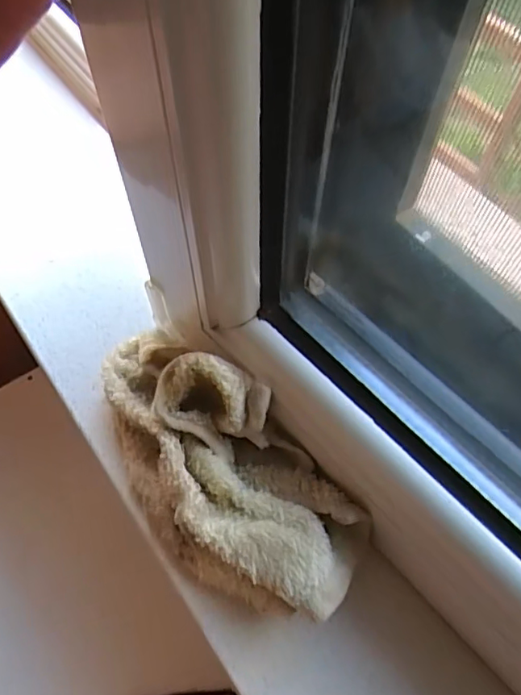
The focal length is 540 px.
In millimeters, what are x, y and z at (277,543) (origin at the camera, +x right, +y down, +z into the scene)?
(8, 85, 232)

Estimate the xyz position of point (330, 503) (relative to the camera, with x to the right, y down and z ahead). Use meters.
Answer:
(0.031, 0.070, 0.239)

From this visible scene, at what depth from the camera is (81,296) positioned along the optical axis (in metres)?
0.34

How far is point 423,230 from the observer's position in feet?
0.91

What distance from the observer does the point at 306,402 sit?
0.25 meters

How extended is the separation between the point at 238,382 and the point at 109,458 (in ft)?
0.30

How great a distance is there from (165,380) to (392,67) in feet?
1.21

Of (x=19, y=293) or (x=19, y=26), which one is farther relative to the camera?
(x=19, y=293)

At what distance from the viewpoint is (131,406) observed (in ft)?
0.89

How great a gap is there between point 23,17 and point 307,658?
285 millimetres

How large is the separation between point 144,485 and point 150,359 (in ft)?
0.21

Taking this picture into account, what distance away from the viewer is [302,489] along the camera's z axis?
0.825 feet

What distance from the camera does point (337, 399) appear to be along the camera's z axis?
0.23m

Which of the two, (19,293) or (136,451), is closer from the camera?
(136,451)

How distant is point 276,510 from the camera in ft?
0.79

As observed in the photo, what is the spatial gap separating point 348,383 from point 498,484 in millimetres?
73

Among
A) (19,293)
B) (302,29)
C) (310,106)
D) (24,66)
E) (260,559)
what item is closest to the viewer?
(302,29)

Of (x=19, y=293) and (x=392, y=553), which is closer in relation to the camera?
(x=392, y=553)

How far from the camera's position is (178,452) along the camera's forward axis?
9.93 inches

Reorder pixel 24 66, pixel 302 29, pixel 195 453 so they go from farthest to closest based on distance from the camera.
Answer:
pixel 24 66, pixel 195 453, pixel 302 29

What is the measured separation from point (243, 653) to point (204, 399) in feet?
0.39

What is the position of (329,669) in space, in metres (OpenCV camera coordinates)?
(0.031, 0.147, 0.244)

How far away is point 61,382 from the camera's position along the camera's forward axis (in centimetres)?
31.1
